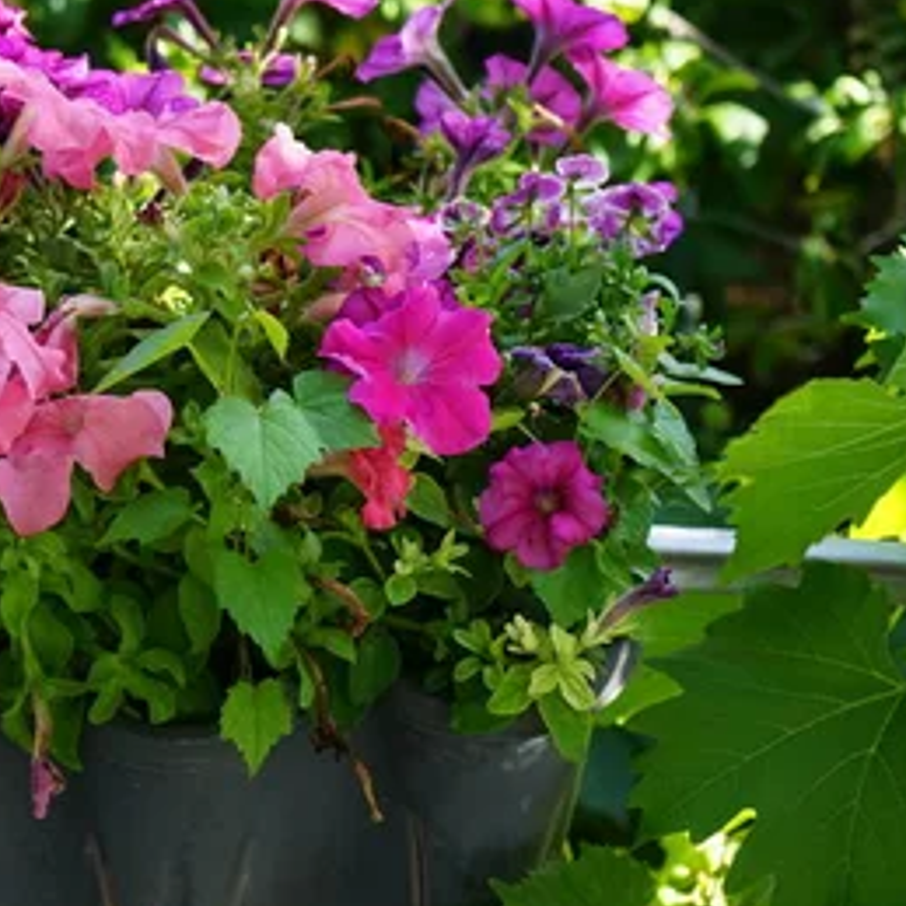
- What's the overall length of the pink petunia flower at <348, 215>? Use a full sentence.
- At full length, the pink petunia flower at <348, 215> measures close to 0.09 meters.
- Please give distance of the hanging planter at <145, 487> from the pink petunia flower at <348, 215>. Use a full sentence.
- The distance from the hanging planter at <145, 487> to the pink petunia flower at <348, 215> is 0.15 meters.
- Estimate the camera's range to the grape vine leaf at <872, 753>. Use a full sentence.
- The grape vine leaf at <872, 753> appears at a camera distance of 1.68 meters.
